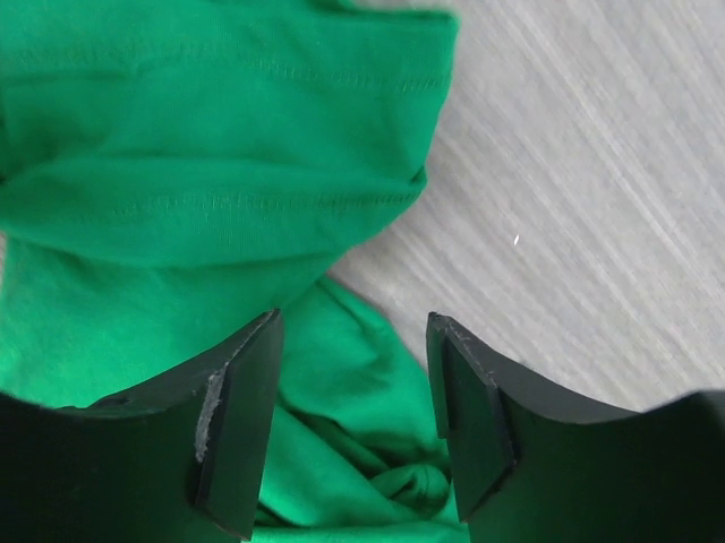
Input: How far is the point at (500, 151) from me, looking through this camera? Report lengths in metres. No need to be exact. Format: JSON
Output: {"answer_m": 0.19}
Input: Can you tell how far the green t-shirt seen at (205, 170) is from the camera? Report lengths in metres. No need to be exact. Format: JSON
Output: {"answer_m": 0.13}
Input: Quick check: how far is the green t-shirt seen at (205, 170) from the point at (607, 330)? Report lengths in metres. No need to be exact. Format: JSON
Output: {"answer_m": 0.20}
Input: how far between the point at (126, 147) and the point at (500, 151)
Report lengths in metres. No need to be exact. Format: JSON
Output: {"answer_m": 0.14}
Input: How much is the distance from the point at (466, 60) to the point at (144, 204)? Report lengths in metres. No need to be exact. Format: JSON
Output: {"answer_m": 0.13}
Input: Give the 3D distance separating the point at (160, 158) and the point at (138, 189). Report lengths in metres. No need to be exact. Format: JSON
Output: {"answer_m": 0.01}
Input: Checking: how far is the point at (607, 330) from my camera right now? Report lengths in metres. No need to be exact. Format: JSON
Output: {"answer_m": 0.22}
